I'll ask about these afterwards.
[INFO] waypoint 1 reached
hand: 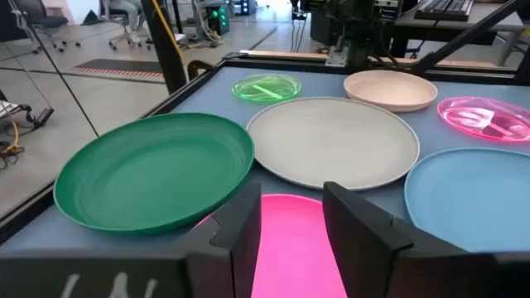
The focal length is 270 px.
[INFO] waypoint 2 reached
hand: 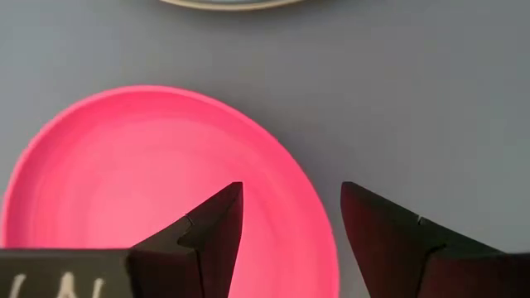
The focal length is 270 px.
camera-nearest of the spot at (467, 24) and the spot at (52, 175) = spot at (467, 24)
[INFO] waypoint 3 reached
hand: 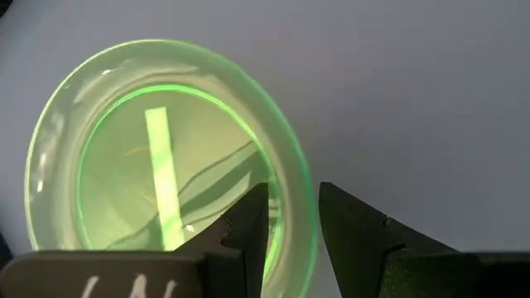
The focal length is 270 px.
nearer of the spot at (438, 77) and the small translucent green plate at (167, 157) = spot at (438, 77)
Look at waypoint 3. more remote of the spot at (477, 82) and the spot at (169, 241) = spot at (169, 241)
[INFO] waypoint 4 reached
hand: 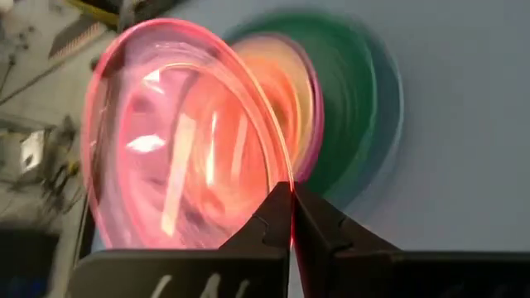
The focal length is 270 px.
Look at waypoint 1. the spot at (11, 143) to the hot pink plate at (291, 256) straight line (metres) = 2.8
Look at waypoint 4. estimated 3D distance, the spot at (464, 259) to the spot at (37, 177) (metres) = 3.2
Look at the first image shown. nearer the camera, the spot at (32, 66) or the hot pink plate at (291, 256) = hot pink plate at (291, 256)
